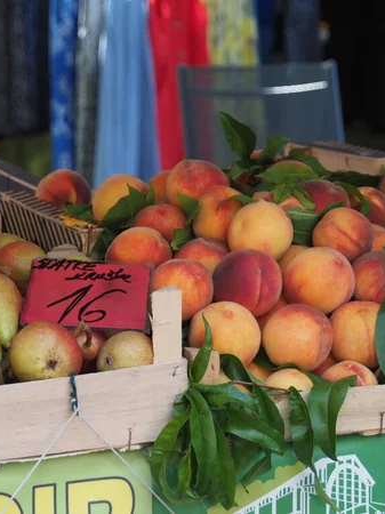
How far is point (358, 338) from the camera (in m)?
1.96
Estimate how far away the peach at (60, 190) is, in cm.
235.2
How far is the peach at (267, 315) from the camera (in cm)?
199.4
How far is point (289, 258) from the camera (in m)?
2.07
